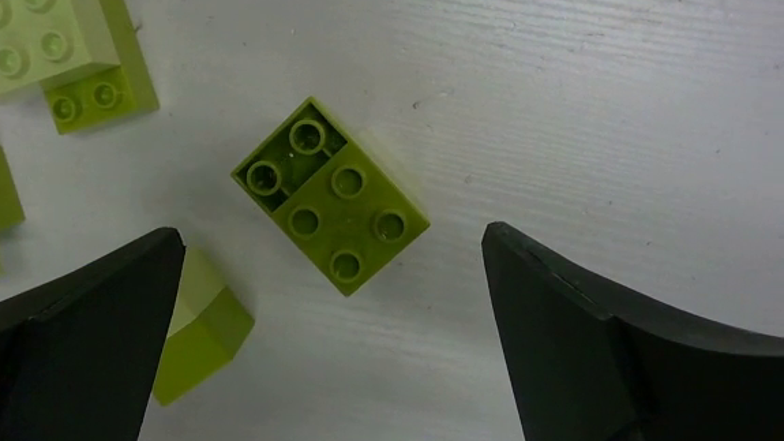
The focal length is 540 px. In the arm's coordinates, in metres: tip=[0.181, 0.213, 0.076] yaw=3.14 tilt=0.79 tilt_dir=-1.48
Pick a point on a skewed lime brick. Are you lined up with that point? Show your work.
Skewed lime brick: pixel (348, 210)
Spot straight below the gripper: (331, 236)
Error right in the image: about 0.005 m
Error up in the image: about 0.008 m
Image right, in the arm's axes = (cos(yaw), sin(yaw)) = (cos(3.14), sin(3.14)) = (-1.000, 0.002)
Image up, in the arm's axes = (-sin(yaw), cos(yaw)) = (-0.002, -1.000)
Move = error right * image right + error up * image up = 0.005 * (-1.000, 0.002) + 0.008 * (-0.002, -1.000) = (-0.005, -0.008) m
New position = tip + move = (0.181, 0.213) + (-0.005, -0.008) = (0.176, 0.205) m
Distance to move = sqrt((-0.005)^2 + (-0.008)^2) = 0.009 m
Lined up (within 0.02 m)? 0.009 < 0.02, so yes
